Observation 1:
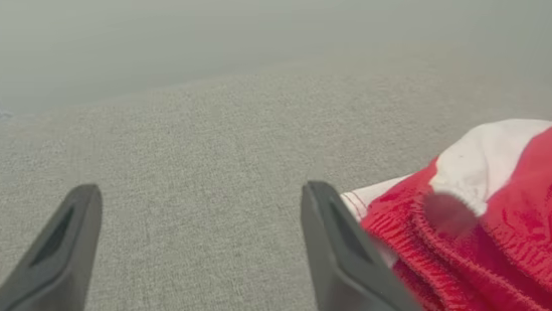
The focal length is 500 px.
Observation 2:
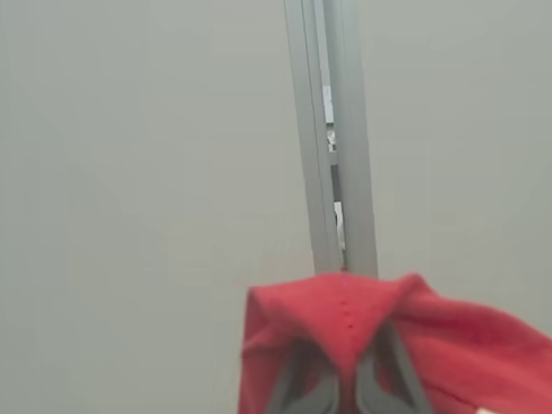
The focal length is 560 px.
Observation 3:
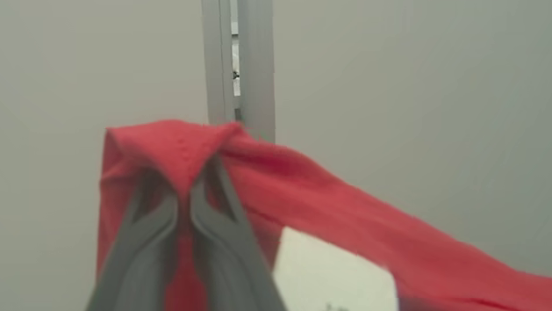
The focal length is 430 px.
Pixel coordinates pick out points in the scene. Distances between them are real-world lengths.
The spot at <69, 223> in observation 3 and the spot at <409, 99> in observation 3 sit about 40.9cm from each other.
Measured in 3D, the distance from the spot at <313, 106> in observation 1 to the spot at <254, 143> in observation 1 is 7.0cm.
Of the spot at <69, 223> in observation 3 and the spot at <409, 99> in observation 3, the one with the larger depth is the spot at <409, 99> in observation 3.
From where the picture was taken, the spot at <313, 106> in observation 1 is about 38.7cm away.
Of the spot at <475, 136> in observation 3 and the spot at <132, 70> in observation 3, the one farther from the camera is the spot at <475, 136> in observation 3.
